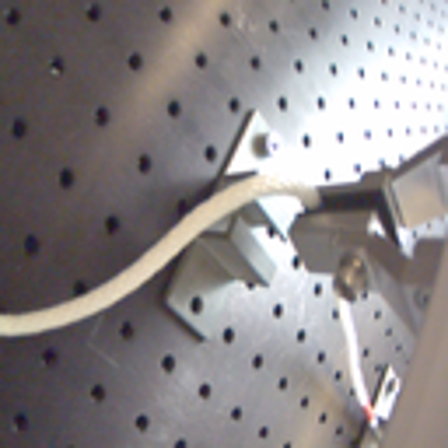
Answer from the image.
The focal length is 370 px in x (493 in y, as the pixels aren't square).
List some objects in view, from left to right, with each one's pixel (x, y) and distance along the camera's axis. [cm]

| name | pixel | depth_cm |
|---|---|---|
| metal mounting bracket | [246, 246] | 15.2 |
| small metal plate | [390, 386] | 28.1 |

